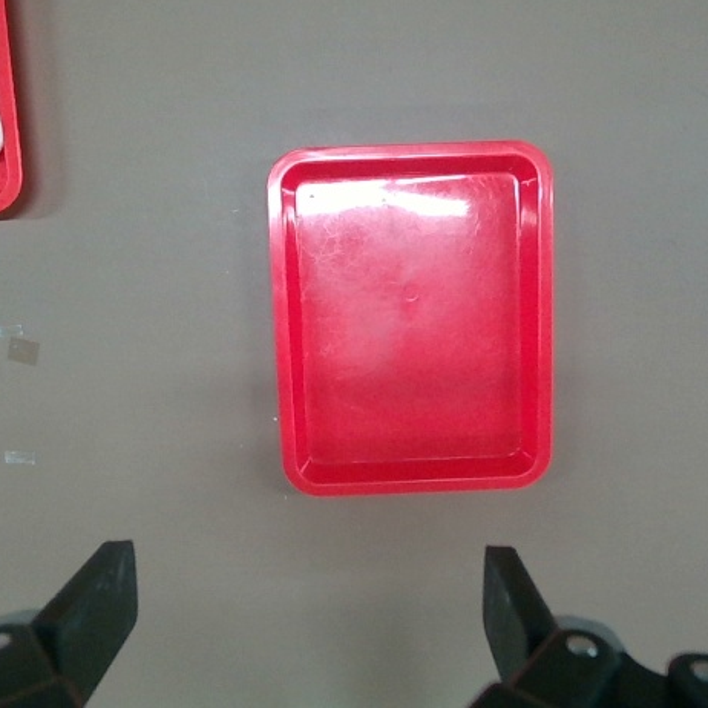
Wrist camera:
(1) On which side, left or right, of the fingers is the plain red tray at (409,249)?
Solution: right
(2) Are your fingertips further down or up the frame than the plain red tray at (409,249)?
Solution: down
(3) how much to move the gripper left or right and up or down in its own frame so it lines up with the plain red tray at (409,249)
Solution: 6.9 cm right; 10.2 cm up
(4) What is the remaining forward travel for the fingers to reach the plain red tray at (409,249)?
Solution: around 43.2 cm
